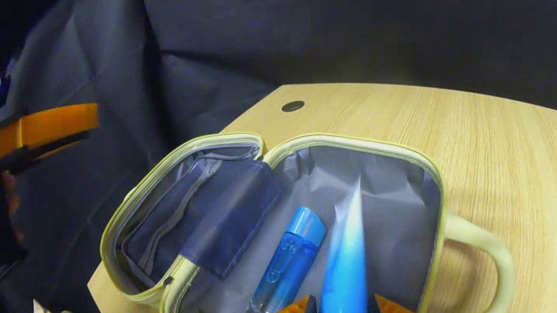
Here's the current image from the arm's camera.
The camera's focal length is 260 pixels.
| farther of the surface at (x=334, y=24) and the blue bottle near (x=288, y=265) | the surface at (x=334, y=24) |
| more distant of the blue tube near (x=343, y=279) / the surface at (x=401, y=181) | the surface at (x=401, y=181) |
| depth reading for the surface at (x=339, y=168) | 0.30 m |
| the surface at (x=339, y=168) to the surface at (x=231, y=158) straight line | 0.17 m |
